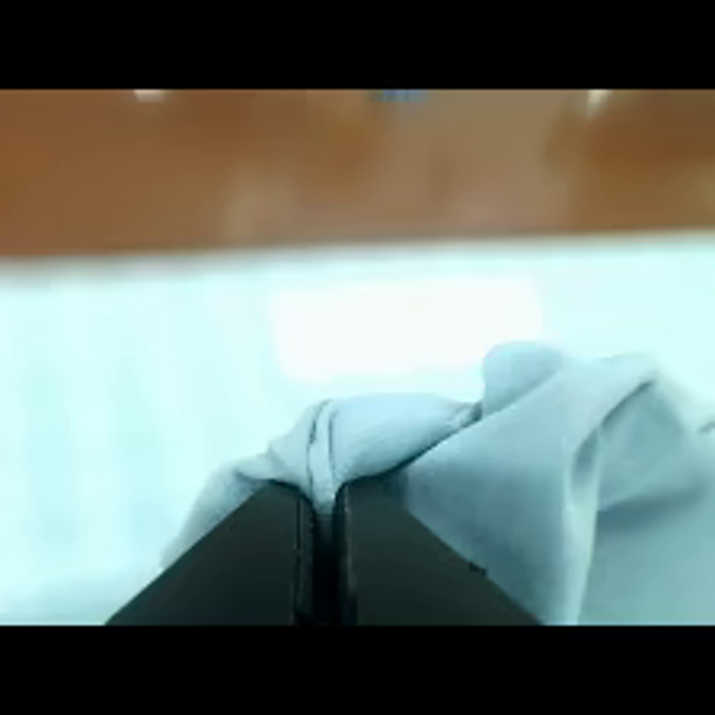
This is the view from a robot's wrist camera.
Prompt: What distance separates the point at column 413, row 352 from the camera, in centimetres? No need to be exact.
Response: 85

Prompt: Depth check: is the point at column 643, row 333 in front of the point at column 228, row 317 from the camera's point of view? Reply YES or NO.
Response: NO.

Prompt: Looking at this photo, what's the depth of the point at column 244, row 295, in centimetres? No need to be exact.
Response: 84

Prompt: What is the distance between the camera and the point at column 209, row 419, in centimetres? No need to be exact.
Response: 74

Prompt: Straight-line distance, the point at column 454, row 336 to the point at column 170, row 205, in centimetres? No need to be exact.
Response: 35

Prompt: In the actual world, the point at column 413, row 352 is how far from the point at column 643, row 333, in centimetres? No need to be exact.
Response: 31

